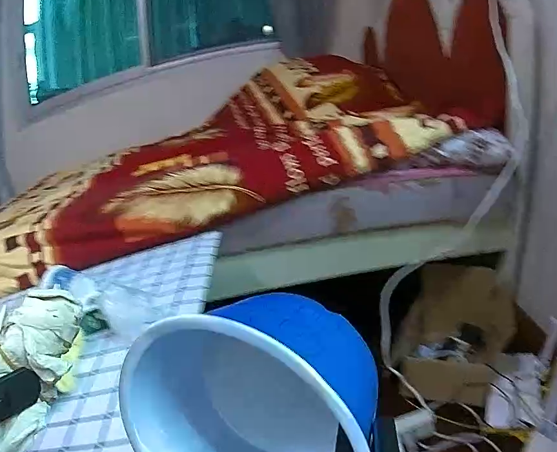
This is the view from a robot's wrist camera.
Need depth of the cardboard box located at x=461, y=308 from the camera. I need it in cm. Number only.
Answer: 94.8
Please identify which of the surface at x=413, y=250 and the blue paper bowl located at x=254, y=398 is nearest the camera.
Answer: blue paper bowl located at x=254, y=398
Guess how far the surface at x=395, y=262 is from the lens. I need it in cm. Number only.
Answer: 88.1
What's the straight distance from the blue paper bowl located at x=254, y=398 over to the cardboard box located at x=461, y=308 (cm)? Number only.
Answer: 95.4
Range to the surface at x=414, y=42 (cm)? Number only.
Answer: 130.3
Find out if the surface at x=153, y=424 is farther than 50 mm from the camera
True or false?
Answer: True.
